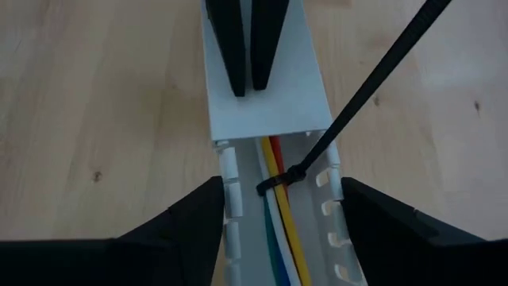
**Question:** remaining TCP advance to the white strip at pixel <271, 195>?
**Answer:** 0.9 cm

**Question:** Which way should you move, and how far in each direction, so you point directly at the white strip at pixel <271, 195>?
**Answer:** 0.3 cm to the left, 0.9 cm down

